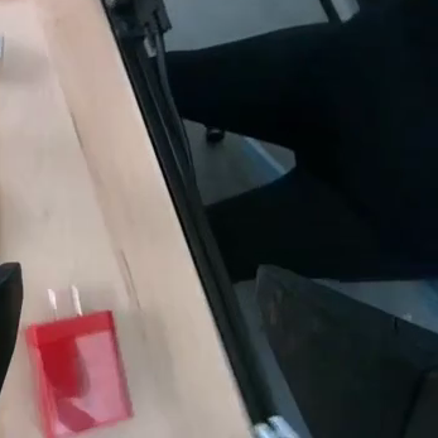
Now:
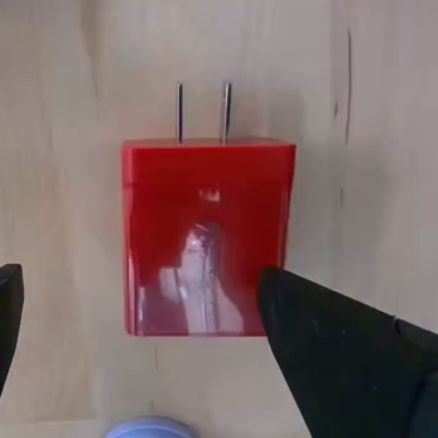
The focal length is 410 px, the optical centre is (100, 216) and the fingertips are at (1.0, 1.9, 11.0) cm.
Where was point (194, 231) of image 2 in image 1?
[75, 365]
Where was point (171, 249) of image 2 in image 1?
[64, 378]
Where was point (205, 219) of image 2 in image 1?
[77, 357]
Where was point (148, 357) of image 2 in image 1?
out of view
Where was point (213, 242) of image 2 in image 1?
[86, 370]
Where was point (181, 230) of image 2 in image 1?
[68, 366]
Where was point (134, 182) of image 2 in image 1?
[39, 345]
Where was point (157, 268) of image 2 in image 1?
[60, 393]
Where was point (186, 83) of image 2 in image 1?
[53, 289]
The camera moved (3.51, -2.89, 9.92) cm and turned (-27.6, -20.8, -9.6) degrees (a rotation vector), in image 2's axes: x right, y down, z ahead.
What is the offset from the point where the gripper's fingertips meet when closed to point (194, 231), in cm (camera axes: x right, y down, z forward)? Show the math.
In image 1: (75, 365)
Lens distortion: small
Corrected for the turn = (75, 365) rotated by (27.6, 20.8, 9.6) degrees = (219, 168)
Shift in y = 168 - 231 = -63 px
Pixels from centre = 168 - 216 = -48 px
Depth = (focal length * move down - pixels from centre * move ahead) / shift = (410 * (-2.89) - (-48) * 9.92) / (-63) = (-1184.9 - (-476.16)) / (-63) = -708.74 / (-63) = 11.2 cm
Right of the camera = (x - centre x) * depth / focal length = (194 - 100) * 11.2 / 410 = 2.6 cm
Down from the camera = (y - centre y) * depth / focal length = (231 - 216) * 11.2 / 410 = 0.4 cm
From the fingertips = (right, down, depth) - fingertips = (2.6, 0.4, 11.2) - (1.0, 1.9, 11.0) = (1.6, -1.5, 0.2) cm
Would closing now pinch that exact spot? maybe
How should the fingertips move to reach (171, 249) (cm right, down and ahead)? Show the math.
In image 1: (64, 378)
Lens distortion: small
Corrected for the turn = (64, 378) rotated by (27.6, 20.8, 9.6) degrees = (206, 178)
Shift in y = 178 - 249 = -71 px
Pixels from centre = 178 - 216 = -38 px
Depth = (focal length * move down - pixels from centre * move ahead) / shift = (410 * (-2.89) - (-38) * 9.92) / (-71) = (-1184.9 - (-376.96)) / (-71) = -807.94 / (-71) = 11.4 cm
Right of the camera = (x - centre x) * depth / focal length = (171 - 100) * 11.4 / 410 = 2.0 cm
Down from the camera = (y - centre y) * depth / focal length = (249 - 216) * 11.4 / 410 = 0.9 cm
From the fingertips = (right, down, depth) - fingertips = (2.0, 0.9, 11.4) - (1.0, 1.9, 11.0) = (1.0, -1.0, 0.4) cm
Would closing now pinch that exact spot? maybe
